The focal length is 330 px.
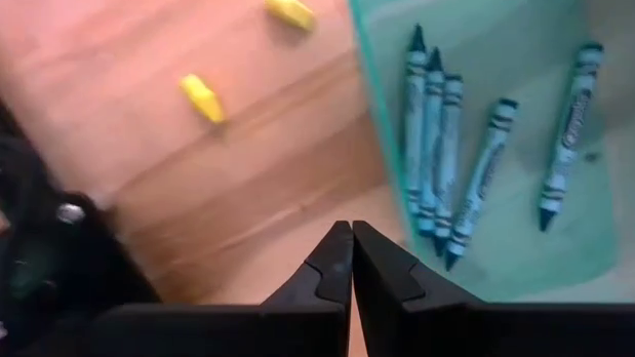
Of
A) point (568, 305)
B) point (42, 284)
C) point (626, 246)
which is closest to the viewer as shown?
point (568, 305)

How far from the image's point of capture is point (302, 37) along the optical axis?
6.48 inches

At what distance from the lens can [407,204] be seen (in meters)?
0.174

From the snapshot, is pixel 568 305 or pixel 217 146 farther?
pixel 217 146

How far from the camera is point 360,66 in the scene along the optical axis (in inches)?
6.54

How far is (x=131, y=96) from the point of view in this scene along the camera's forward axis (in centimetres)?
17.2

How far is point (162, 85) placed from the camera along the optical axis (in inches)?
6.70

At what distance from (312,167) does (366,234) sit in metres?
0.087

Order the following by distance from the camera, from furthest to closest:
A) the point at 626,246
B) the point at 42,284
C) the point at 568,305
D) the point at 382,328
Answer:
1. the point at 626,246
2. the point at 42,284
3. the point at 382,328
4. the point at 568,305

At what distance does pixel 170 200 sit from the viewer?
0.182 metres

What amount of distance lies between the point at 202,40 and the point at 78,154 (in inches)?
3.58

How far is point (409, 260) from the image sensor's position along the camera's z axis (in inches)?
2.99

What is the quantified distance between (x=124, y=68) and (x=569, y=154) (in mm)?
235

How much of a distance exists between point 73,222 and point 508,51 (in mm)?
230

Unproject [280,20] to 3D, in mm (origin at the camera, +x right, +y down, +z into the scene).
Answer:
(-18, -78, 163)

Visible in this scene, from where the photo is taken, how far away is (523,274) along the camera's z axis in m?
0.185

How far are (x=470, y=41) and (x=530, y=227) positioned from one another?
10.5cm

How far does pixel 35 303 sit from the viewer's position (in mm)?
157

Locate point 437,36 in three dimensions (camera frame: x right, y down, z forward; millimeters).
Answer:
(59, -70, 162)

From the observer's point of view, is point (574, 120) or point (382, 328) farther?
point (574, 120)

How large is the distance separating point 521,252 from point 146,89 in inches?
8.67

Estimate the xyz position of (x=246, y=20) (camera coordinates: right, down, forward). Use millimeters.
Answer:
(-35, -78, 163)

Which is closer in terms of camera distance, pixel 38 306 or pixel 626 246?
pixel 38 306
